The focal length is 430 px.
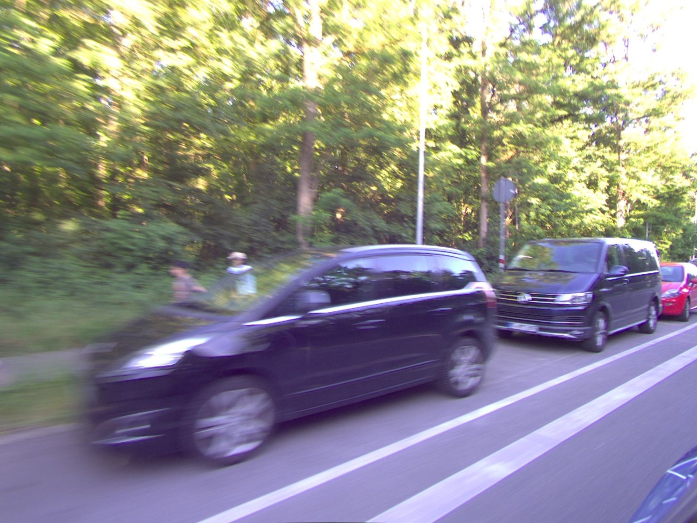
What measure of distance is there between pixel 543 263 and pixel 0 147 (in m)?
10.5

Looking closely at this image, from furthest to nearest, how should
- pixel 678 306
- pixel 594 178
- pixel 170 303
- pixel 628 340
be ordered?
1. pixel 594 178
2. pixel 678 306
3. pixel 628 340
4. pixel 170 303

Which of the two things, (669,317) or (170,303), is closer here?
(170,303)

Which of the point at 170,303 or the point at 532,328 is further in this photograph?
the point at 532,328

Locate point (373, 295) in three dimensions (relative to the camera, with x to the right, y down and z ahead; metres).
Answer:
(0.24, 0.31, 4.15)

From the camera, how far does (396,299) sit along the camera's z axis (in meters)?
4.24

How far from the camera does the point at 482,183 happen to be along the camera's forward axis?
63.9 ft

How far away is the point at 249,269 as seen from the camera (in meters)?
4.38

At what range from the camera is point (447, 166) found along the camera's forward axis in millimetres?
16130

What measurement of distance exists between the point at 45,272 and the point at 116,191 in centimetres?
403

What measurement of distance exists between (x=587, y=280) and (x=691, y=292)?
513cm

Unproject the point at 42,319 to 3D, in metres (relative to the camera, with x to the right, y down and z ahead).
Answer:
(-5.33, 0.98, 7.35)

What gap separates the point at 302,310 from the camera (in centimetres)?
516

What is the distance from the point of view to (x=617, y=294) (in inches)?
303

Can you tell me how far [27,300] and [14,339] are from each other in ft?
5.32

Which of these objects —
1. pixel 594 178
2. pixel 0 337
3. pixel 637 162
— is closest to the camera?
pixel 0 337

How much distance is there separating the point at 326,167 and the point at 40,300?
31.8 feet

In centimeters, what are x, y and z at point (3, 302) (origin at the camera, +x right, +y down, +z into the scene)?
(-626, 72, 763)

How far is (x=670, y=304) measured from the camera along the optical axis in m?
11.1

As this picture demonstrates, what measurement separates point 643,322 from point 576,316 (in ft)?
11.3

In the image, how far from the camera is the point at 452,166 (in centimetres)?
1644

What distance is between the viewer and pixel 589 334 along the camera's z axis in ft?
23.1
